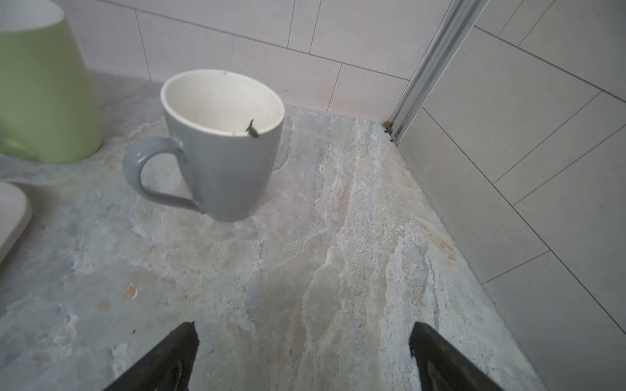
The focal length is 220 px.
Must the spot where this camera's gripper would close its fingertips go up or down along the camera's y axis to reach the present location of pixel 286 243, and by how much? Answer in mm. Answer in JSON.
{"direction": "up", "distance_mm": 21}

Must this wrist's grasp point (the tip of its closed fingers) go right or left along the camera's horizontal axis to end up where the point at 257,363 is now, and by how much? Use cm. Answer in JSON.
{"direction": "left", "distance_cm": 2.9}

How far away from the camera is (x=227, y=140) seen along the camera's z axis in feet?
0.43

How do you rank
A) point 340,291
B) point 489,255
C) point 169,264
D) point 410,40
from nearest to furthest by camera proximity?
point 169,264 < point 340,291 < point 489,255 < point 410,40

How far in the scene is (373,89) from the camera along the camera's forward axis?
0.42 metres

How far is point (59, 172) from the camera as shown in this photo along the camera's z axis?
0.20m

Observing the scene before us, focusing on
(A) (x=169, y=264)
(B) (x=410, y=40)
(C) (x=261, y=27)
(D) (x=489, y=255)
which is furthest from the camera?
(B) (x=410, y=40)

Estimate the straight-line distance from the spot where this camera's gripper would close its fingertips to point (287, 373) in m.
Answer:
0.08

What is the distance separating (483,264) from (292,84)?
40.5 centimetres

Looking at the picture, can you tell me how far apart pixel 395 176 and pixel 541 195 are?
0.527 ft

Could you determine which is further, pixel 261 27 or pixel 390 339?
pixel 261 27

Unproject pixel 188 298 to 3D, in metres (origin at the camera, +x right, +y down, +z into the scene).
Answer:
(-0.085, 0.062, 0.166)

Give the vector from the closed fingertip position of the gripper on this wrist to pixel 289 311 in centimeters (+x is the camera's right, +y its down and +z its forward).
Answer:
(-0.9, 2.5, 8.3)

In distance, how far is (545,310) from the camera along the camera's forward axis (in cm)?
24.4

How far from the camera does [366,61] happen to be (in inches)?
15.22

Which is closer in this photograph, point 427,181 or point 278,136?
point 278,136

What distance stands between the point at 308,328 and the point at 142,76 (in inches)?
16.99

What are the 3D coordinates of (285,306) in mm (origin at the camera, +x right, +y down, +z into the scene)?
(-13, 73, 179)

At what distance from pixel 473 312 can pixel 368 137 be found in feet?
0.92

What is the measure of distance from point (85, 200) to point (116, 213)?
2.9cm

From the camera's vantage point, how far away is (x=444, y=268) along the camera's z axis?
24.7cm

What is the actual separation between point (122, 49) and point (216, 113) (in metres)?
0.28

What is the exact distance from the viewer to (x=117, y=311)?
0.492 ft

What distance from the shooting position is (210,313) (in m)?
0.16

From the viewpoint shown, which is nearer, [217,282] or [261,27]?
[217,282]

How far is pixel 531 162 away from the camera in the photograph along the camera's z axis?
26.4 cm

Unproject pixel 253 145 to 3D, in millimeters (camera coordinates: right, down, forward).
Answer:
(-31, -39, 141)
